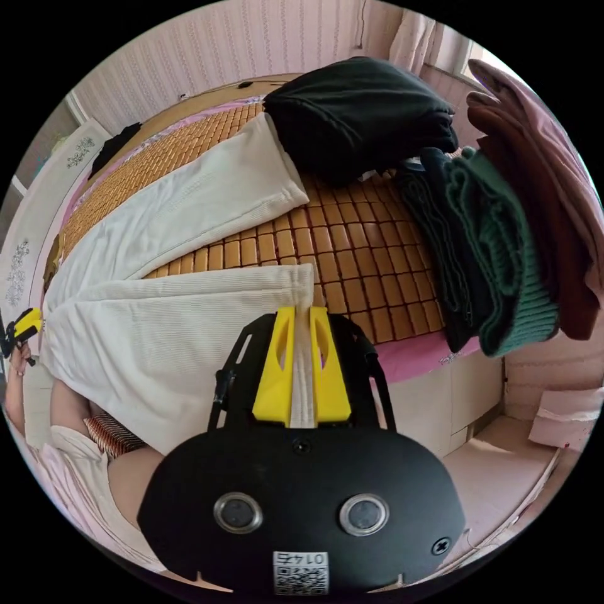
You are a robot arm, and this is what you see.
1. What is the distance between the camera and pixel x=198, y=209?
223 mm
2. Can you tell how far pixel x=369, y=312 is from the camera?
201 mm
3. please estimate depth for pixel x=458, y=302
163 mm
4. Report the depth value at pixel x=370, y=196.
235 mm
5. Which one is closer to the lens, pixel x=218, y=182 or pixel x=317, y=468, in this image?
Pixel x=317, y=468
